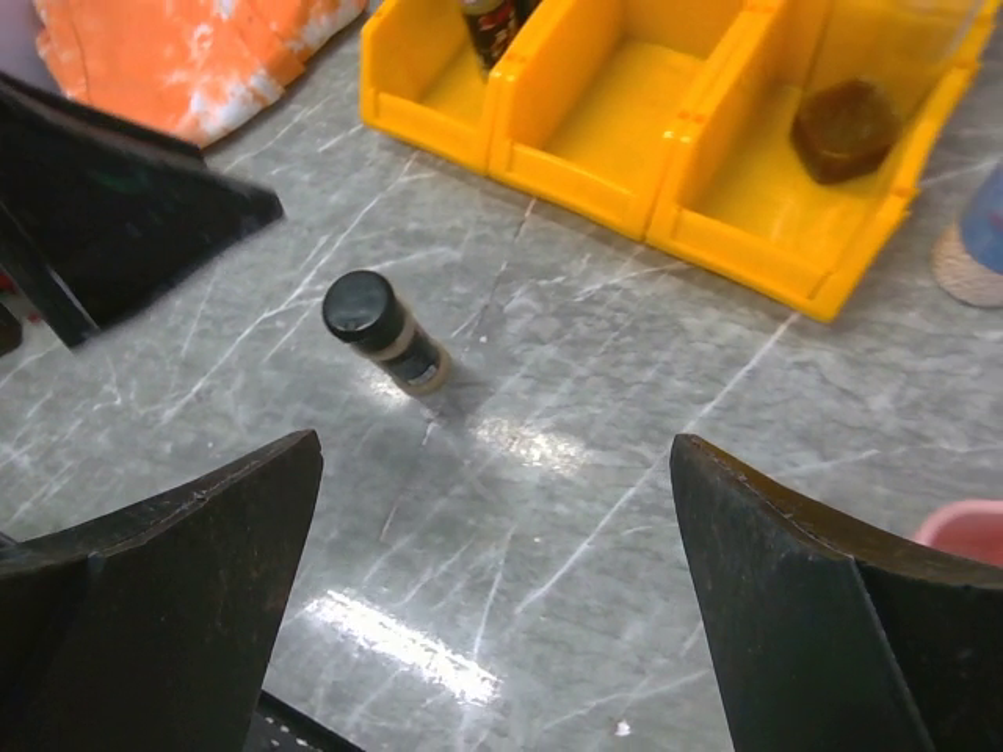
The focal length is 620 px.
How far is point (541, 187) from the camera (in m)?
0.413
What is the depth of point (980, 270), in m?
0.334
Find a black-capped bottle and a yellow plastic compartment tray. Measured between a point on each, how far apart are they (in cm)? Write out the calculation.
Black-capped bottle: pixel (367, 317), depth ≈ 31.6 cm
Yellow plastic compartment tray: pixel (635, 113), depth ≈ 45.2 cm
Gap across the image ≈ 23.1 cm
Depth gap = 45.2 − 31.6 = 13.6 cm
Straight-line distance = √(gap across the image² + depth gap²) = √(23.1² + 13.6²) = 26.8 cm
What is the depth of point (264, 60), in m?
0.501
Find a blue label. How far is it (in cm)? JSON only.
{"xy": [980, 223], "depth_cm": 31.8}
